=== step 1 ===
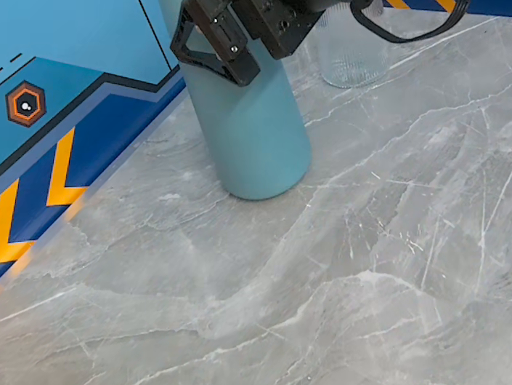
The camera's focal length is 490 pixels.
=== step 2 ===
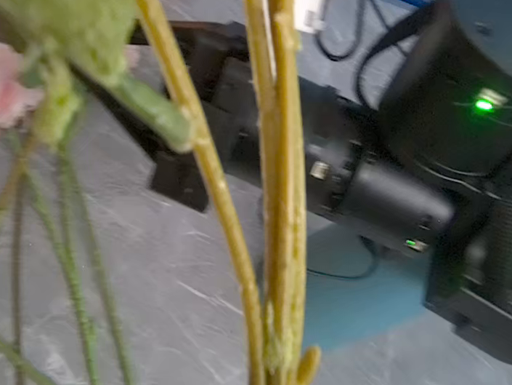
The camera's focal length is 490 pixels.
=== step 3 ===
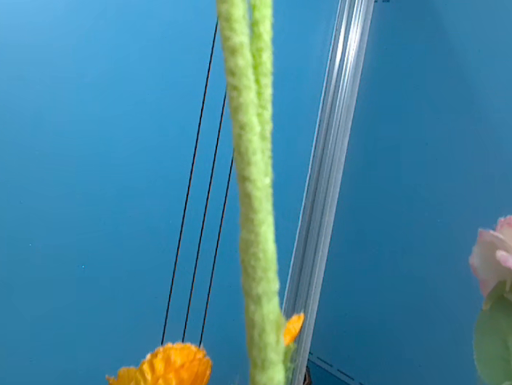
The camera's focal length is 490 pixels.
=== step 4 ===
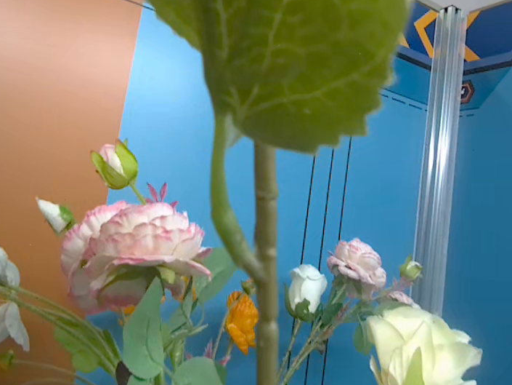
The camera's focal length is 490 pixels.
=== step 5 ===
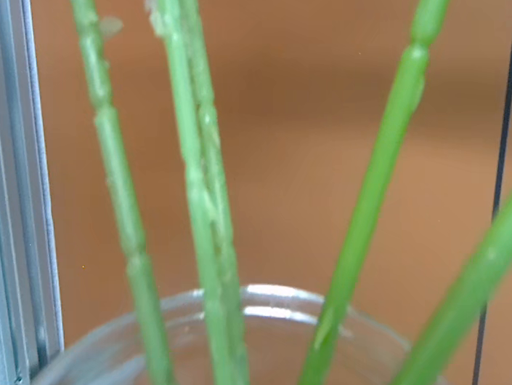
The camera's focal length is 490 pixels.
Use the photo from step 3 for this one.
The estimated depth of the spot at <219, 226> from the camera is 75 centimeters.
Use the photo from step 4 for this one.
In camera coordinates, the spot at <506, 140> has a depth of 83 centimeters.
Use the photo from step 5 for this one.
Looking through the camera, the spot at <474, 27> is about 23 centimeters away.
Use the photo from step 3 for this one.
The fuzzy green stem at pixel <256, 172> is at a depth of 9 centimeters.
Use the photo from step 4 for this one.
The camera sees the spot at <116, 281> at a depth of 30 centimeters.
